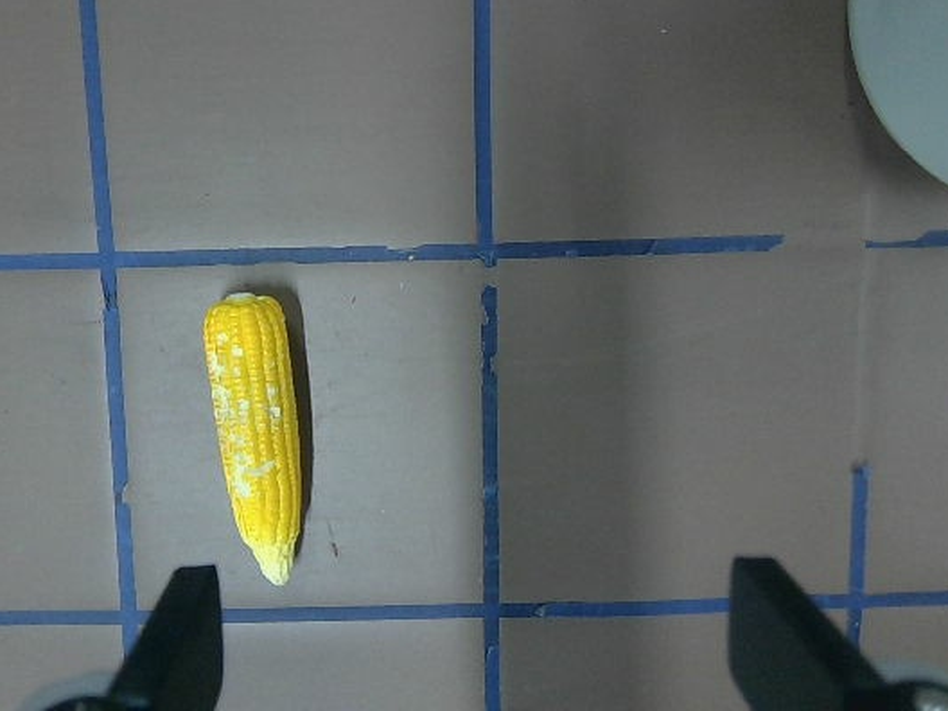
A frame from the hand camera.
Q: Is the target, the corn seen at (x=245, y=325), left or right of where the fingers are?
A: left
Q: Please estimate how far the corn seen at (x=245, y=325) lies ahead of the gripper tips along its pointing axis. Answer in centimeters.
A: 32.8
